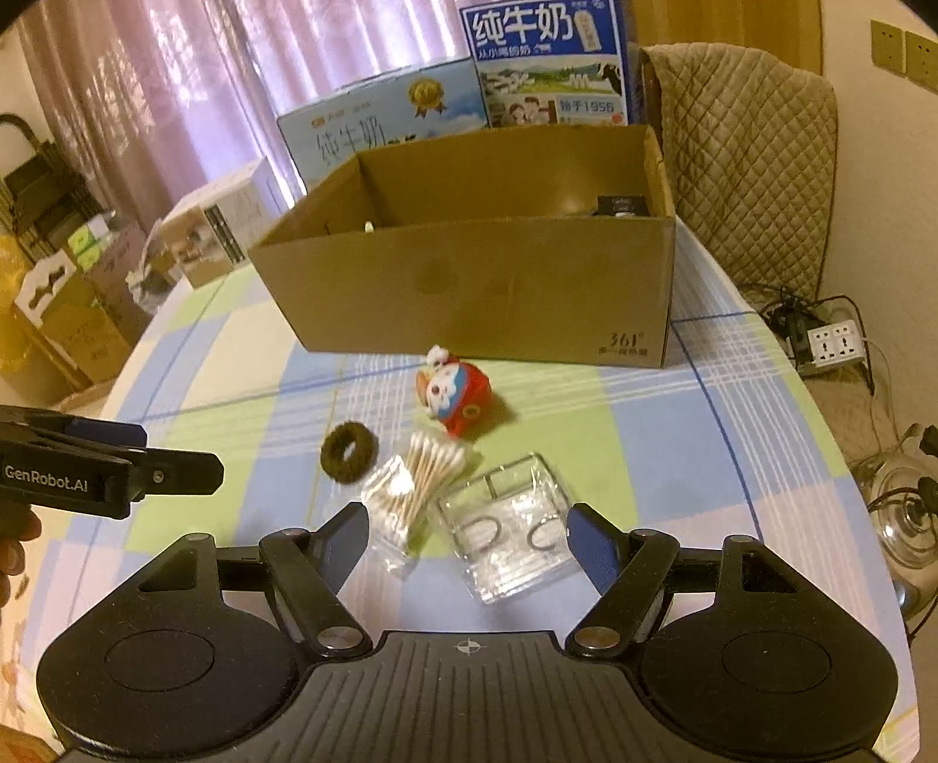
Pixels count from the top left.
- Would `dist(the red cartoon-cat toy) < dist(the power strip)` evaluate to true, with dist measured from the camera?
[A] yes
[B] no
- [A] yes
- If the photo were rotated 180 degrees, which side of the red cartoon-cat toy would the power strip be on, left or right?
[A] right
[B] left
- [B] left
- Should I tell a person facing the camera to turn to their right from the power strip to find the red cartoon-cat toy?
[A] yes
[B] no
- [A] yes
